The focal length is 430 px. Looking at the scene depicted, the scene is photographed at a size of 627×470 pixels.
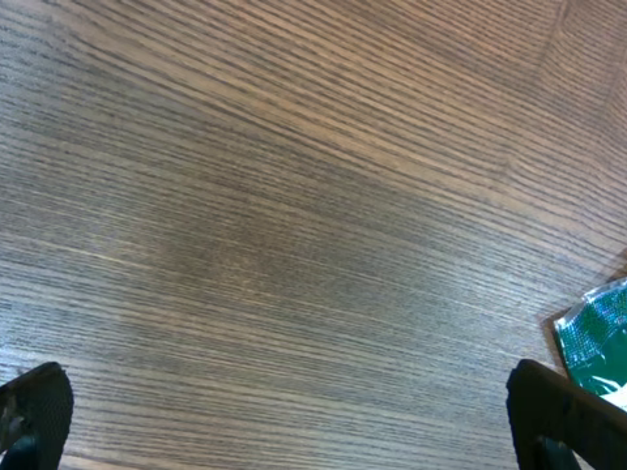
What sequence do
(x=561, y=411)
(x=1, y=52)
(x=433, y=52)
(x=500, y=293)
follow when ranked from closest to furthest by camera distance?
(x=561, y=411) → (x=1, y=52) → (x=433, y=52) → (x=500, y=293)

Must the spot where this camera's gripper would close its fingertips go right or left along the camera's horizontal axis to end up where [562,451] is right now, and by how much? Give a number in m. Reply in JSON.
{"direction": "right", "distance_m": 0.052}

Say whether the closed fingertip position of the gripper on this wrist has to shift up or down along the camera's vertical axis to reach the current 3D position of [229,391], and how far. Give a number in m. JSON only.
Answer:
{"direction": "down", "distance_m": 0.021}

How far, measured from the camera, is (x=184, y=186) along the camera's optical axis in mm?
136

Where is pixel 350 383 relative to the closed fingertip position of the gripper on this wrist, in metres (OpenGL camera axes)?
(0.020, -0.022, -0.067)

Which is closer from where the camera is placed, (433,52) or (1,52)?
(1,52)

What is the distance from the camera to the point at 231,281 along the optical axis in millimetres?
144

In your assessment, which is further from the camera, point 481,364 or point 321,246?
point 481,364

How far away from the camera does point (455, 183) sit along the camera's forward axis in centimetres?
16.4

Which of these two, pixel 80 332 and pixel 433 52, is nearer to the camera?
pixel 80 332

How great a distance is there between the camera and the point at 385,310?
0.16 m

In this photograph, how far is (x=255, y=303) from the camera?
0.15 m

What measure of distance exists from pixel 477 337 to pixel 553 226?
0.06 metres

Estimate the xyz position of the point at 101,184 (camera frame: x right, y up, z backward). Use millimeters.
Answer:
(-66, 16, -129)

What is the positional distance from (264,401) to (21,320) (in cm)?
8.5

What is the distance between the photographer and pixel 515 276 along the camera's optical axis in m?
0.18

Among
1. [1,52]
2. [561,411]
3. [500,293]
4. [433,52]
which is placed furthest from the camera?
[500,293]

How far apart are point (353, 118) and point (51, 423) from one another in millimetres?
123

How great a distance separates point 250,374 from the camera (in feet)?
0.49

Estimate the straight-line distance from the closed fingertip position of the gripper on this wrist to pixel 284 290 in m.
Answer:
0.06

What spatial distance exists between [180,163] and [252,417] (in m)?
0.09

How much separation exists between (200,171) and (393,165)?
6.9 cm

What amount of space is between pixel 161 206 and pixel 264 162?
0.04 meters

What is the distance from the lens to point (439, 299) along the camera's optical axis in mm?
168

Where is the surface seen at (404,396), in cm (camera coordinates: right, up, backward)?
(3.6, -6.4, -16.9)

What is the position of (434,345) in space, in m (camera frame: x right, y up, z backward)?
(0.048, -0.044, -0.170)

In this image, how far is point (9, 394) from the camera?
2.83 inches
